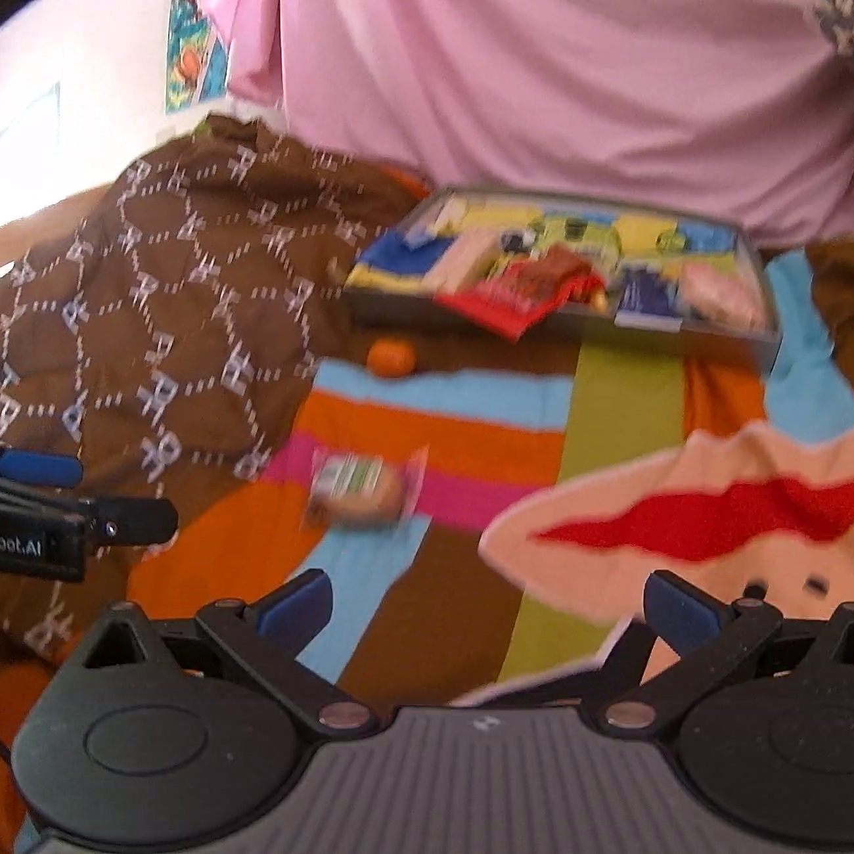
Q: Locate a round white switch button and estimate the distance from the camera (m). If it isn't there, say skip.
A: skip
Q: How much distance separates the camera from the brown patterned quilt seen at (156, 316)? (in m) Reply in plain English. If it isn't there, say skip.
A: That's 0.332 m.
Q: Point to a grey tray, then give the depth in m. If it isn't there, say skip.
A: (694, 332), 0.309 m
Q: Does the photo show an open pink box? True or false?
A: False.
